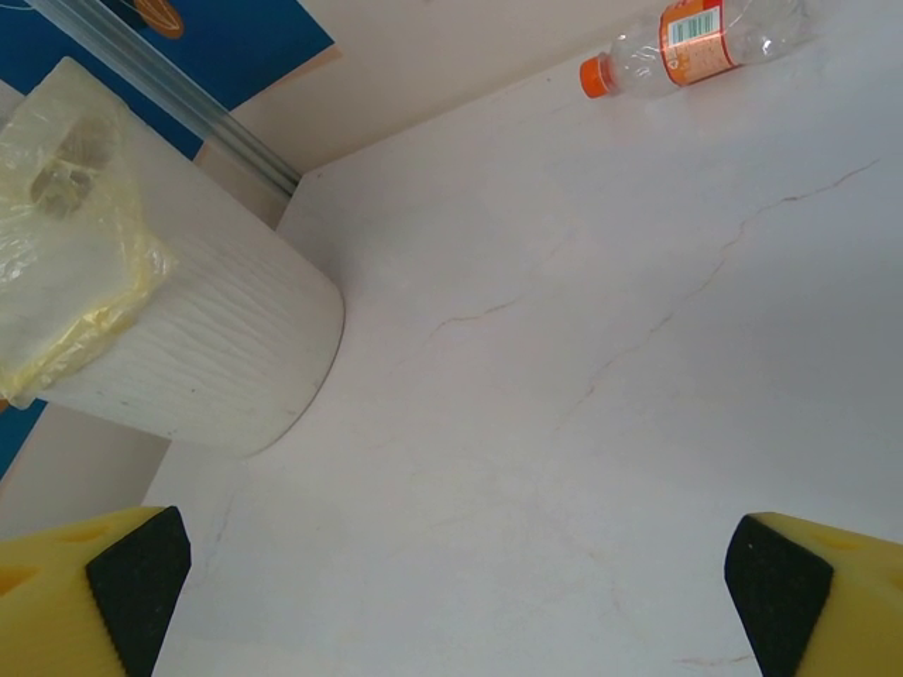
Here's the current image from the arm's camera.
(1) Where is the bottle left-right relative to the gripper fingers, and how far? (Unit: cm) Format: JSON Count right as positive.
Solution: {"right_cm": 16}
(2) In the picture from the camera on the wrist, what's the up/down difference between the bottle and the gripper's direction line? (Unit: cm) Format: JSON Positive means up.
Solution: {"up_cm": 9}
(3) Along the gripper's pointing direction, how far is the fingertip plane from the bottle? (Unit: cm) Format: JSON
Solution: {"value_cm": 35}
